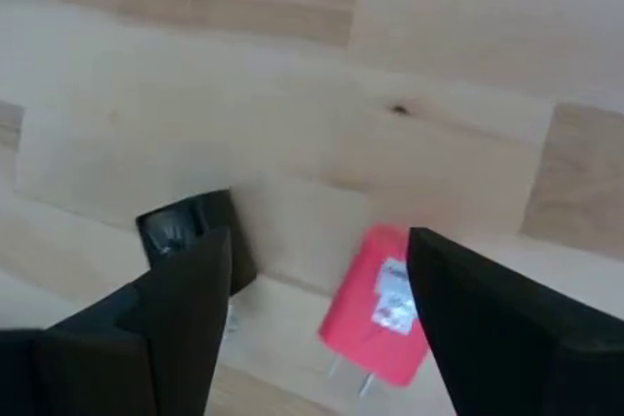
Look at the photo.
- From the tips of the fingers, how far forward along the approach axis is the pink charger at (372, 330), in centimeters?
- 1.7 centimeters along the approach axis.
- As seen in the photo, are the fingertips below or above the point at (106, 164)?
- The fingertips appear below the point at (106, 164) in the photo.
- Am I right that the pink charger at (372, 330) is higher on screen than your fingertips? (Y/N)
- N.
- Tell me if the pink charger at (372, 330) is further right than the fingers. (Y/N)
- Y.
